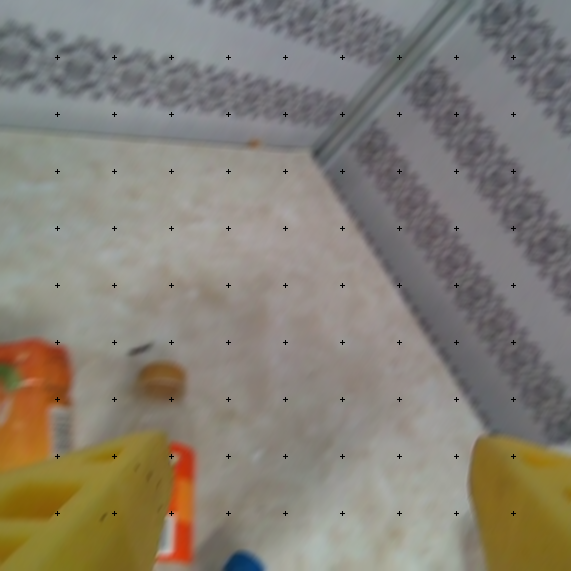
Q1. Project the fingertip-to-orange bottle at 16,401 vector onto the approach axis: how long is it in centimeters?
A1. 15.6 centimeters

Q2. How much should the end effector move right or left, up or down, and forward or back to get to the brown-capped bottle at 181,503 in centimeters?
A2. left: 9.2 centimeters / down: 19.9 centimeters / forward: 15.0 centimeters

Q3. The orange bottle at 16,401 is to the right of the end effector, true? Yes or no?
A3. no

